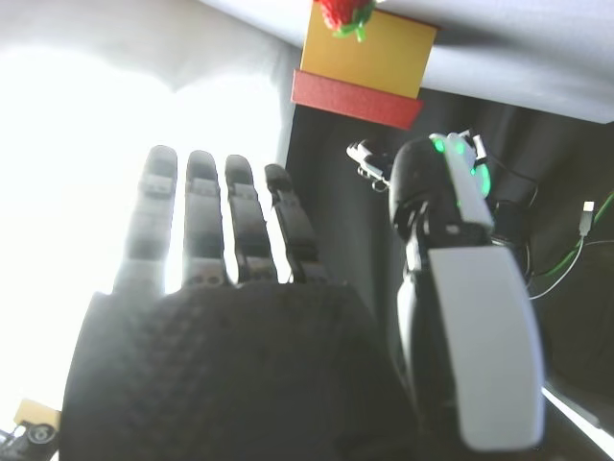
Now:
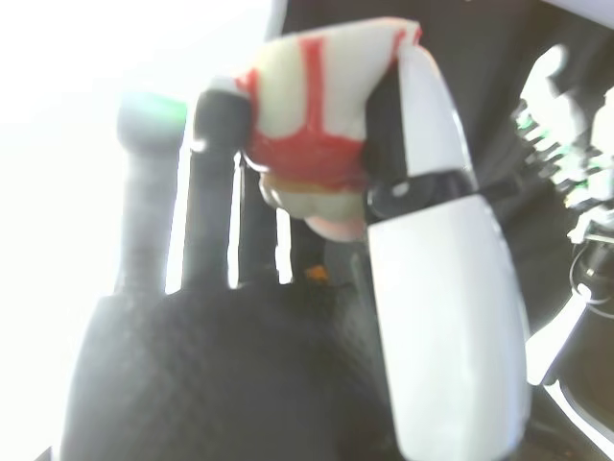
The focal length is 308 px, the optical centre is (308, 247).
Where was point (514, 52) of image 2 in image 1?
[453, 126]
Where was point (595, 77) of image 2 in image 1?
[515, 134]
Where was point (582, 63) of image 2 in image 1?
[503, 127]
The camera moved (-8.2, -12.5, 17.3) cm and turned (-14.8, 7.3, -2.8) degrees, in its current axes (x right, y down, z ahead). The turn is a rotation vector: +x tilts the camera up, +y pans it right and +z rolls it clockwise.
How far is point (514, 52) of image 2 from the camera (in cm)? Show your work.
In image 1: (453, 126)
Lens distortion: too large to triangulate
Estimated depth ≈ 52.8 cm
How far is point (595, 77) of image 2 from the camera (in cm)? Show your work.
In image 1: (515, 134)
Lens distortion: too large to triangulate
Estimated depth ≈ 49.5 cm
